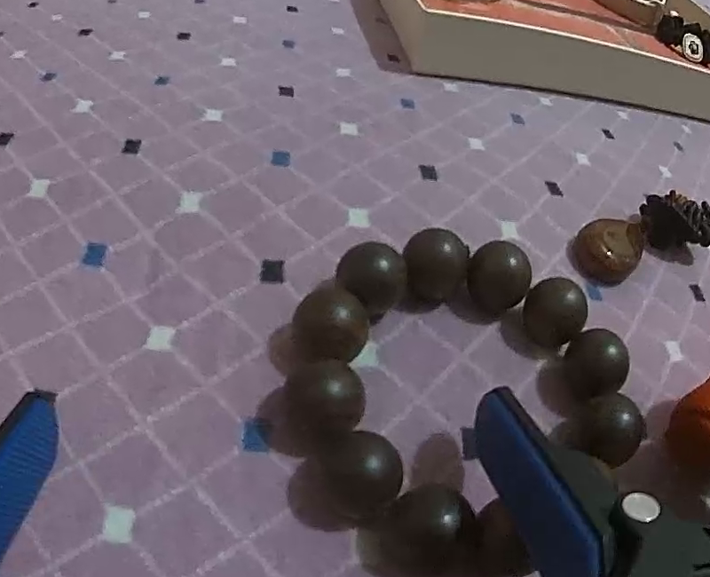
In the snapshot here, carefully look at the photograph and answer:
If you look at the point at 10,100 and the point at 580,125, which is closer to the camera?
the point at 10,100

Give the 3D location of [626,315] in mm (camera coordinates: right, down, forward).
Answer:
(93, 11, 170)

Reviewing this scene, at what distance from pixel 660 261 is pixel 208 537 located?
18.5 cm

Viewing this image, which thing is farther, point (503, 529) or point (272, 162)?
point (272, 162)

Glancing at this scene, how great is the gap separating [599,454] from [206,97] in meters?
0.193

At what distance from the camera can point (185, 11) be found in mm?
269

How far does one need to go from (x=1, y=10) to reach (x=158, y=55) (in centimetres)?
13.7

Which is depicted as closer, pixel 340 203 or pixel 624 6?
pixel 340 203

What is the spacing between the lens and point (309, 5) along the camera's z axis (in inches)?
11.68

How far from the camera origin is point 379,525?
0.115m

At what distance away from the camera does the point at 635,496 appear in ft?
0.251

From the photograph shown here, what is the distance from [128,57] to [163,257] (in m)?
0.132

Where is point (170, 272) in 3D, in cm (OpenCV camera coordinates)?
(-5.2, -0.4, 14.9)

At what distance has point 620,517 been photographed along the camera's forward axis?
0.073m

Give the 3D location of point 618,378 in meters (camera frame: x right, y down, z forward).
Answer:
(0.072, 0.025, 0.135)

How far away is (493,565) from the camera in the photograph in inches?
4.23

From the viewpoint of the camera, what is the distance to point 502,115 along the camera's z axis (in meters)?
0.240

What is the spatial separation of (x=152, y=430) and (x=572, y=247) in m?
0.151

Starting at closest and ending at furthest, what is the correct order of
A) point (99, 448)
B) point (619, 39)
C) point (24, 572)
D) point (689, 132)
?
point (24, 572), point (99, 448), point (689, 132), point (619, 39)

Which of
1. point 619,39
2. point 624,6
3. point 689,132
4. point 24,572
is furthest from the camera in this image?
point 624,6

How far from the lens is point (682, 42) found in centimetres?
36.4

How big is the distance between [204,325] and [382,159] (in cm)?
9.7

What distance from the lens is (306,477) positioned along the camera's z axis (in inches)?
4.73
